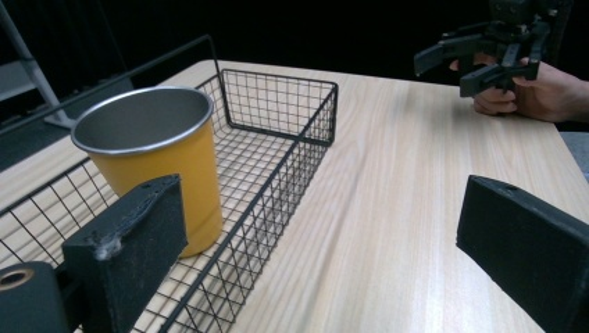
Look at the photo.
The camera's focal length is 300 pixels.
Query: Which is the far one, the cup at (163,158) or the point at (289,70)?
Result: point at (289,70)
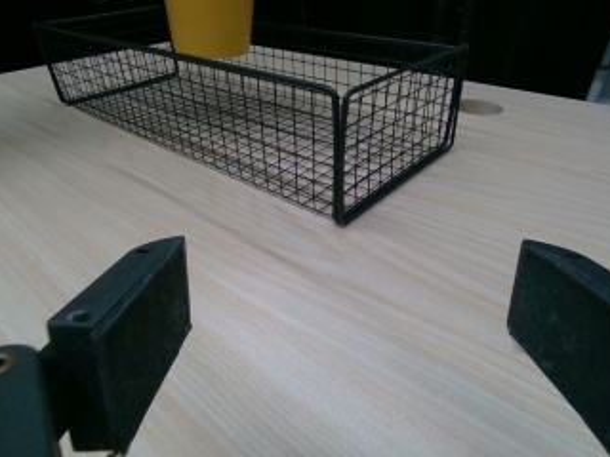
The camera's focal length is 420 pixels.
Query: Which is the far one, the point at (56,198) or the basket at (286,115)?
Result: basket at (286,115)
